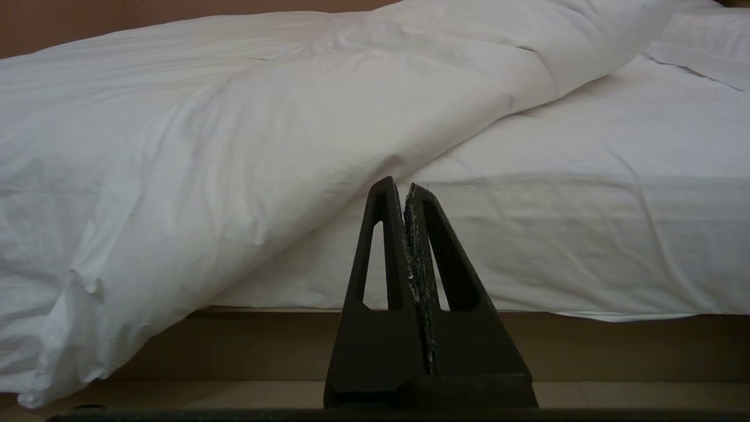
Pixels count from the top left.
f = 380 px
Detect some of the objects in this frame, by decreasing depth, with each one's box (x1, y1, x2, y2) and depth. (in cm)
white pillow: [646, 8, 750, 91]; 79.5 cm
white duvet: [0, 0, 670, 407]; 49.4 cm

